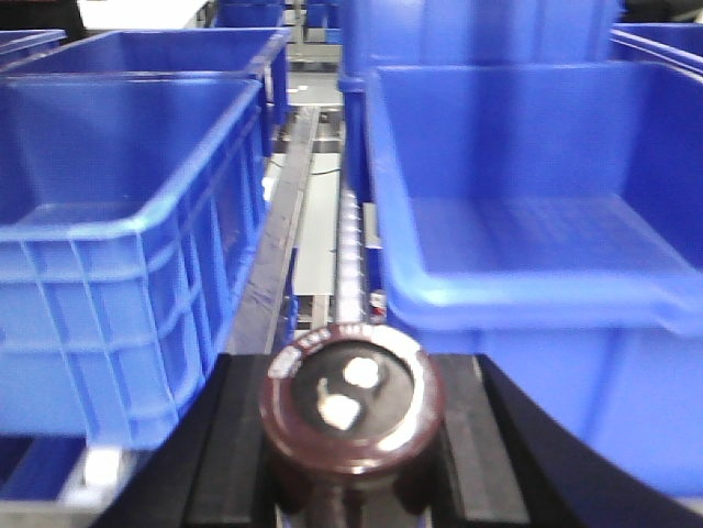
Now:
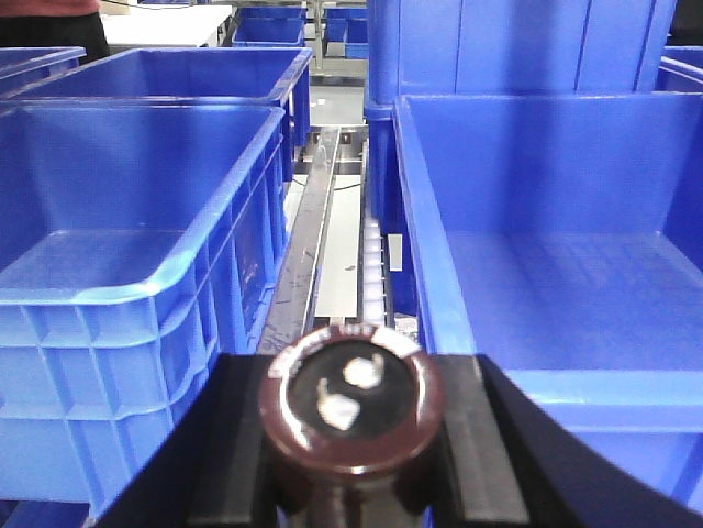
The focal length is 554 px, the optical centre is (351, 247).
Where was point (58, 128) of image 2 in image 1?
[42, 103]
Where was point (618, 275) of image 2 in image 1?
[576, 233]
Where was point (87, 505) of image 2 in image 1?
[84, 437]
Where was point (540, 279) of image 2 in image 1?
[504, 239]
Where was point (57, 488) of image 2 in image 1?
[56, 420]
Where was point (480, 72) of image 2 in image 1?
[446, 44]
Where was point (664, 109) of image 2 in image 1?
[617, 77]
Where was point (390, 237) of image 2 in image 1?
[365, 206]
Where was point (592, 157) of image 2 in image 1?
[552, 125]
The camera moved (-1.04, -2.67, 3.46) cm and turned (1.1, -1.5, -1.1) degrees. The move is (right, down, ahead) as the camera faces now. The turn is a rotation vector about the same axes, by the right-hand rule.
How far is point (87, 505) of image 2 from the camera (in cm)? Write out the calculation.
In image 1: (84, 437)
Lens distortion: small
Corrected for the turn = (84, 437) rotated by (-1.1, 1.5, 1.1) degrees = (96, 442)
Disparity in y = 442 - 505 = -63 px
Pixels from centre = 442 - 247 = 195 px
Depth = (focal length * move down - pixels from centre * move ahead) / disparity = (554 * (-2.67) - 195 * 3.46) / (-63) = (-1479.18 - 674.7) / (-63) = -2153.88 / (-63) = 34.2 cm
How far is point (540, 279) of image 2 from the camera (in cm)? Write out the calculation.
In image 1: (504, 239)
Lens distortion: small
Corrected for the turn = (504, 239) rotated by (-1.1, 1.5, 1.1) degrees = (520, 253)
Disparity in y = 253 - 279 = -26 px
Pixels from centre = 253 - 247 = 6 px
Depth = (focal length * move down - pixels from centre * move ahead) / disparity = (554 * (-2.67) - 6 * 3.46) / (-26) = (-1479.18 - 20.76) / (-26) = -1499.94 / (-26) = 57.7 cm
